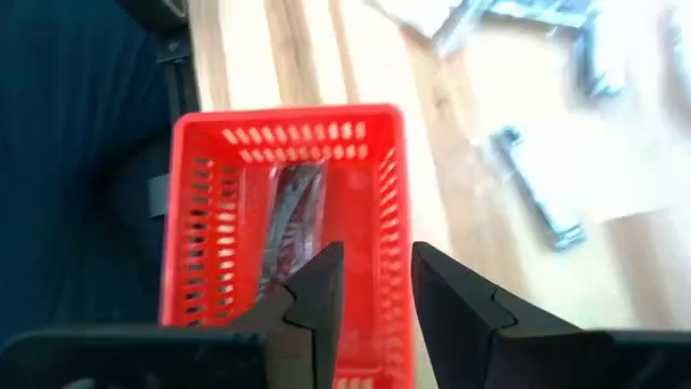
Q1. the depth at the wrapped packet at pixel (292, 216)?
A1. Estimated at 211 mm.

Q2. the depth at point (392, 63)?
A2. Estimated at 228 mm.

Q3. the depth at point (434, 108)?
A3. Estimated at 221 mm.

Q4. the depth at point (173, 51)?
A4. Estimated at 236 mm.

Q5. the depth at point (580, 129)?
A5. Estimated at 213 mm.

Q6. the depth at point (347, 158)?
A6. Estimated at 211 mm.

